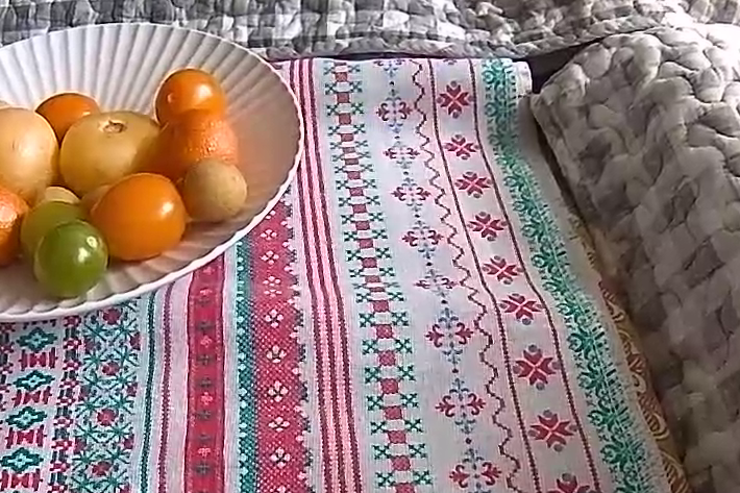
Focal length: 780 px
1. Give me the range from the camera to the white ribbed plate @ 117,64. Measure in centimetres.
Its depth is about 38.7 cm.
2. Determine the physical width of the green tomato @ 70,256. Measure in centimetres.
Looks like 2.9 cm.
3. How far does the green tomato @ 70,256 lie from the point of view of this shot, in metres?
Around 0.263 m.
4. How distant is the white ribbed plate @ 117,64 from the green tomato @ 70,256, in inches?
That's roughly 6.7 in.
